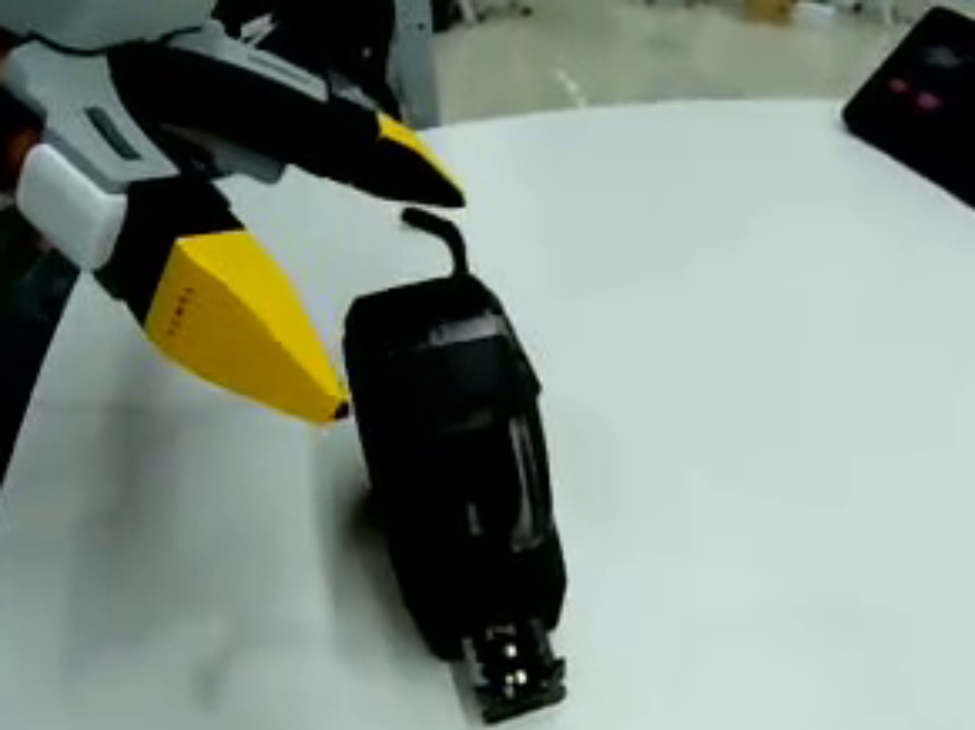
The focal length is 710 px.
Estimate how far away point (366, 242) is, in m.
0.38
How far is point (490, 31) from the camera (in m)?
2.98
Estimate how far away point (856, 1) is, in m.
3.32
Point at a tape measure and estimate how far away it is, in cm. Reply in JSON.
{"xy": [457, 463], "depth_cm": 17.5}
